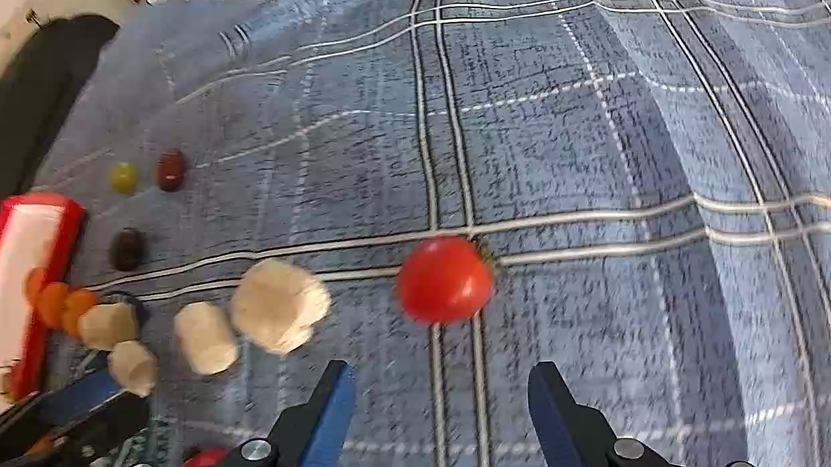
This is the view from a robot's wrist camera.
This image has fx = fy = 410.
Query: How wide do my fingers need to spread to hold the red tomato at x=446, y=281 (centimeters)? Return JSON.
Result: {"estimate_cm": 3.5}
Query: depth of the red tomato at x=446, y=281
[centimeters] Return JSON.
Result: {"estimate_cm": 13.8}
